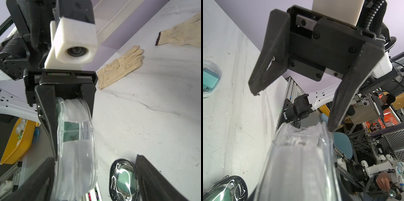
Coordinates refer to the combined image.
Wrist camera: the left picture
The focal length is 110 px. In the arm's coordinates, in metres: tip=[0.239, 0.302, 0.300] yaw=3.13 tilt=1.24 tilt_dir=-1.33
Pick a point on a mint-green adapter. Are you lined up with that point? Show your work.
Mint-green adapter: at (71, 128)
Where the gripper would land, going straight down: (161, 187)
Offset right in the picture ≈ -0.021 m
Offset up in the picture ≈ 0.030 m
Picture right, in the arm's axes = (cos(yaw), sin(yaw)) = (cos(3.13), sin(3.13)) = (-1.000, 0.012)
Picture up, in the arm's axes = (-sin(yaw), cos(yaw)) = (-0.012, -1.000)
Move = offset right * picture right + offset up * picture up = -0.021 * (-1.000, 0.012) + 0.030 * (-0.012, -1.000) = (0.021, -0.030) m
New position = tip + move = (0.239, 0.302) + (0.021, -0.030) = (0.260, 0.272) m
Length of the move = sqrt(0.021^2 + (-0.030)^2) = 0.037 m
Lined up (within 0.02 m)? 0.037 >= 0.02, so no
